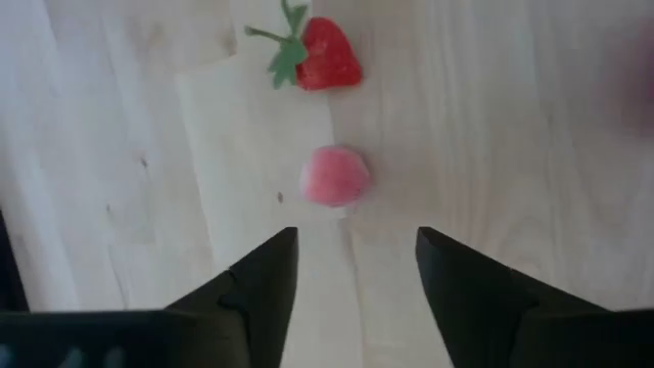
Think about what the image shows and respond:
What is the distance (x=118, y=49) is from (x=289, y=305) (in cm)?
21.1

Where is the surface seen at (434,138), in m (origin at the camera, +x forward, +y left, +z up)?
(0.158, -0.050, 0.023)

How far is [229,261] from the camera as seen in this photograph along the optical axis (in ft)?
0.69

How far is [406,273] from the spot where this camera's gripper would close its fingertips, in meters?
0.07

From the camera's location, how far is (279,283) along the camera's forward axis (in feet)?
0.26

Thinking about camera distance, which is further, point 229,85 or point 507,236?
point 229,85

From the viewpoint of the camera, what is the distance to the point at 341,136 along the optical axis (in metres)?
0.17

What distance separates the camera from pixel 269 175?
19.0 cm

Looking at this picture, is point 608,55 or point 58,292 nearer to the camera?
point 608,55

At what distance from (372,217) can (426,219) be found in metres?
0.03

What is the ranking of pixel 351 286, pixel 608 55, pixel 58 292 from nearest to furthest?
1. pixel 608 55
2. pixel 351 286
3. pixel 58 292

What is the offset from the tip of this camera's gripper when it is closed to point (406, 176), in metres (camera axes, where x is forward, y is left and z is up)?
(0.056, -0.028, 0.025)

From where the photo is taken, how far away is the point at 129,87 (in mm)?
213

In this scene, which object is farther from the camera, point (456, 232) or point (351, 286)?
point (351, 286)

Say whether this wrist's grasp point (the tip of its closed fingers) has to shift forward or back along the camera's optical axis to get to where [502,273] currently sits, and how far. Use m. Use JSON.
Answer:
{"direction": "back", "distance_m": 0.038}

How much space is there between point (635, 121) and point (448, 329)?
0.12m

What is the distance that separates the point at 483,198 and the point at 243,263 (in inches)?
4.79

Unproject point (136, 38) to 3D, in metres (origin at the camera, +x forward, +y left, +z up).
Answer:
(0.205, 0.121, 0.093)

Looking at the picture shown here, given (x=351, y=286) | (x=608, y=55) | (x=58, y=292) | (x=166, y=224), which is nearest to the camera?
(x=608, y=55)

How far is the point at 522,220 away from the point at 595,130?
47mm

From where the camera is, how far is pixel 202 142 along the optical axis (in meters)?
0.20

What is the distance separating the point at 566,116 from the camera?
140mm

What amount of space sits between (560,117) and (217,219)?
189 mm

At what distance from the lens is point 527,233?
15.2 centimetres

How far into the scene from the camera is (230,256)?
208 millimetres

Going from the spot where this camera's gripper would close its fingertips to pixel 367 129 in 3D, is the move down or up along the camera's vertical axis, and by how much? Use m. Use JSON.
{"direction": "up", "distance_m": 0.048}

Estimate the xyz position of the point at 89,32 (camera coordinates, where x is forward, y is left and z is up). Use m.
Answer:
(0.217, 0.159, 0.103)
